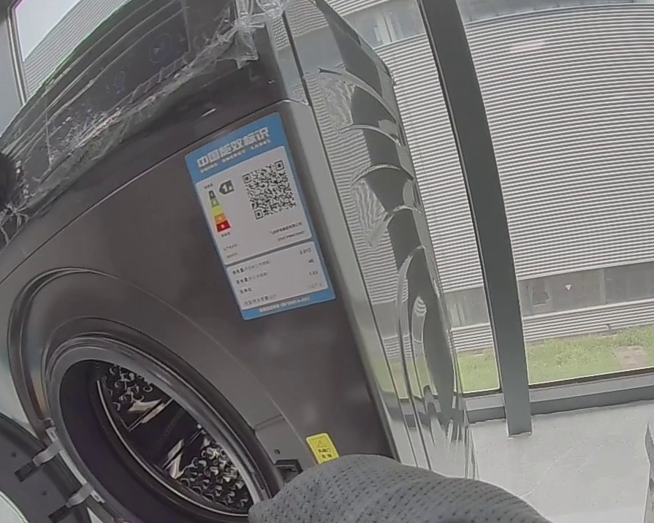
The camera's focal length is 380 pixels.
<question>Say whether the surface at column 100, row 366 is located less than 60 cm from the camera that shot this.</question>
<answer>Yes.</answer>
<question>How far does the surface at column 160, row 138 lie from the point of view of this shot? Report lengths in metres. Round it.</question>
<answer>0.24 m.</answer>
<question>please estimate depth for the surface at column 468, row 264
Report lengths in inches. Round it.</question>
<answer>36 in.</answer>
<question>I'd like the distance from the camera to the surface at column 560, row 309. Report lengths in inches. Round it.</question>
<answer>35 in.</answer>
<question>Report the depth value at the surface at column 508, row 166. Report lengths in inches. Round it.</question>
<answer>34 in.</answer>
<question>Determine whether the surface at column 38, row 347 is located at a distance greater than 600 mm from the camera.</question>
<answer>No.</answer>
